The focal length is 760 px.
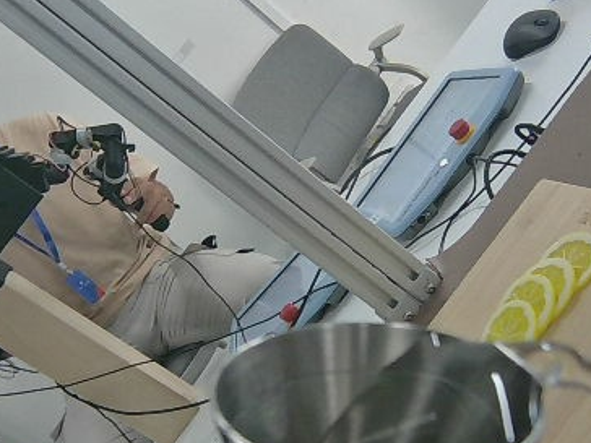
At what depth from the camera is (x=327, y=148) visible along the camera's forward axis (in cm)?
243.1

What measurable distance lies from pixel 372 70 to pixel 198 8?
2.011 feet

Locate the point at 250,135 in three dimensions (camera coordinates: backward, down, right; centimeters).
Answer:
(-63.7, -7.3, -3.8)

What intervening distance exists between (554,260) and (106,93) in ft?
1.212

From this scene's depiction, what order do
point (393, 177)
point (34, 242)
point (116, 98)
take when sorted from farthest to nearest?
point (34, 242), point (393, 177), point (116, 98)

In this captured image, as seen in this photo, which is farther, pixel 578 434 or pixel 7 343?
pixel 7 343

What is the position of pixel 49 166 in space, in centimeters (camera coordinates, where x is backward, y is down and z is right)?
(-124.1, -9.0, -40.3)

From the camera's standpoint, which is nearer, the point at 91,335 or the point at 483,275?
the point at 483,275

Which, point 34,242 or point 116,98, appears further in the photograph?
point 34,242

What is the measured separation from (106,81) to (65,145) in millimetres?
700

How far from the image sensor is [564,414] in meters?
0.459

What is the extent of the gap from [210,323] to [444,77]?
68.9 cm

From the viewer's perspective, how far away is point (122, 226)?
1.770 meters

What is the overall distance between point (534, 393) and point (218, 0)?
2.439 m

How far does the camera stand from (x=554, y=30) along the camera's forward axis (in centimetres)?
109.2

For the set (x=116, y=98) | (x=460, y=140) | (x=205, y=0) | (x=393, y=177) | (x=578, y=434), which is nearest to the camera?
(x=578, y=434)

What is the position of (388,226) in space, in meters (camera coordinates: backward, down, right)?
(-1.070, 0.007, 0.132)

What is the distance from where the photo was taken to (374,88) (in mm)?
2520

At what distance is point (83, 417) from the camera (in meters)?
1.566

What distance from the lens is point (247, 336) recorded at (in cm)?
125.0

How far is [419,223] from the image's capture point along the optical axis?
1055 mm

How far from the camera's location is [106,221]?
69.13 inches

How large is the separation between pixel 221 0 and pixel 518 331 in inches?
86.73
